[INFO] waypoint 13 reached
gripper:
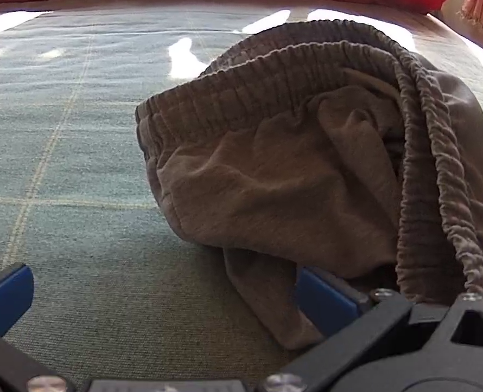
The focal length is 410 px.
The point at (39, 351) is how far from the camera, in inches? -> Looks like 6.9 inches.
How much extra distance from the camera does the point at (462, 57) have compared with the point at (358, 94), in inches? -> By about 20.6 inches.
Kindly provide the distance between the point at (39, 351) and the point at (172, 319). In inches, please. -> roughly 2.9 inches
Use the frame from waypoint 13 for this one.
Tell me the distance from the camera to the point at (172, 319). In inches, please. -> Estimated at 8.1 inches.
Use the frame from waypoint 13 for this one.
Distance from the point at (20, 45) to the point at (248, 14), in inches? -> Approximately 15.8 inches.
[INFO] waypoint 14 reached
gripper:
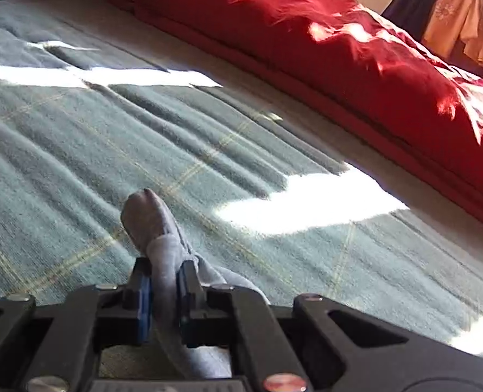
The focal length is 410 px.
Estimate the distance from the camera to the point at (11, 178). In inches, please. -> Somewhere near 10.7 inches.
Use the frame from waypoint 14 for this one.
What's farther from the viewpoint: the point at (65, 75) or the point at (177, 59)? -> The point at (177, 59).
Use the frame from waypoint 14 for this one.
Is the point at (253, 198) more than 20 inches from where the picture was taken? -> no
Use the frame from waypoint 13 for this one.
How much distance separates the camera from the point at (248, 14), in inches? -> Close to 27.1 inches.
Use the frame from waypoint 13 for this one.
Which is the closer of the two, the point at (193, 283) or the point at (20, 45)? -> The point at (193, 283) is closer.
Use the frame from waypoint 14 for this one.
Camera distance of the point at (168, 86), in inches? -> The point at (168, 86) sits about 19.2 inches away.
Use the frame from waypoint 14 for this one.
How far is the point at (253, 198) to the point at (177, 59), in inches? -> I get 11.7 inches.
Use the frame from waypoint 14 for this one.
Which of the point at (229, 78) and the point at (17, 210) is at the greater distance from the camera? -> I'd go with the point at (229, 78).
